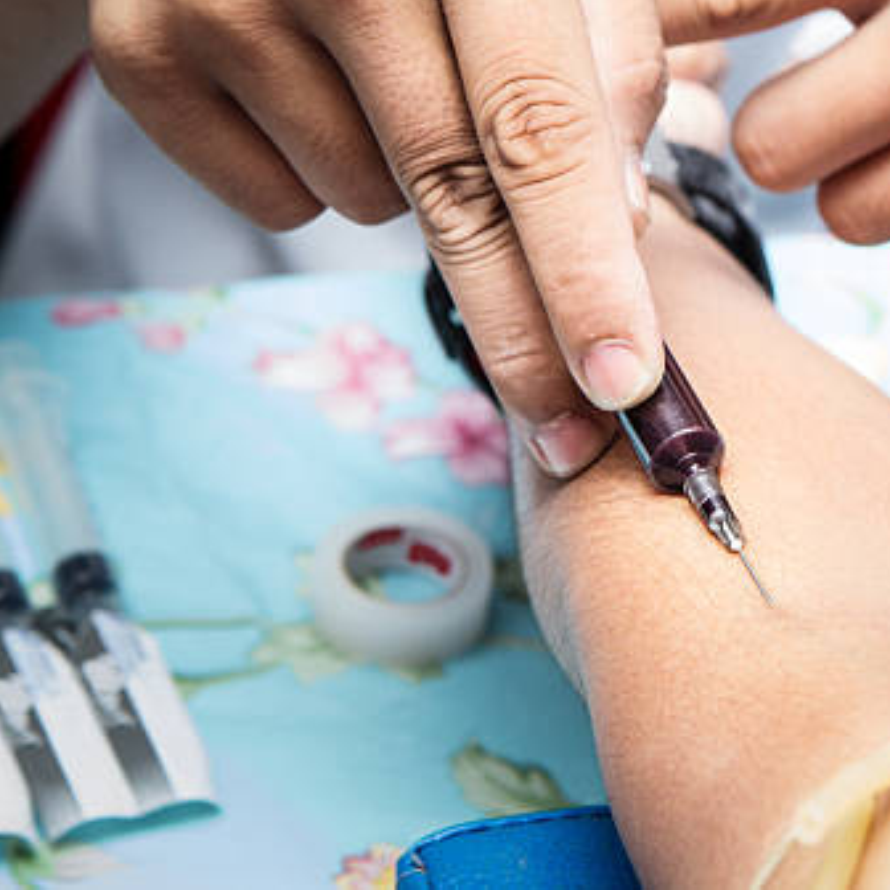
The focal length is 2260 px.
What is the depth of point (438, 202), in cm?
44.4
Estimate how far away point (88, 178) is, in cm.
72.1
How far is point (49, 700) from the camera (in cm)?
47.5
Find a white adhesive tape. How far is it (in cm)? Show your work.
Location: (401, 554)
Edges: (313, 586), (491, 586)
Size in the image = 491 - 313 = 178 px
Actual size ~ 4.0 cm
Distance = focal length * actual size / size in the image = 2260 * 4.0 / 178 = 50.8 cm
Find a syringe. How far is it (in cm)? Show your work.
Location: (687, 456)
Edges: (666, 350), (769, 605)
Size in the image = sqrt((769 - 666)**2 + (605 - 350)**2) = 275 px
Actual size ~ 5.3 cm
Distance = focal length * actual size / size in the image = 2260 * 5.3 / 275 = 43.6 cm
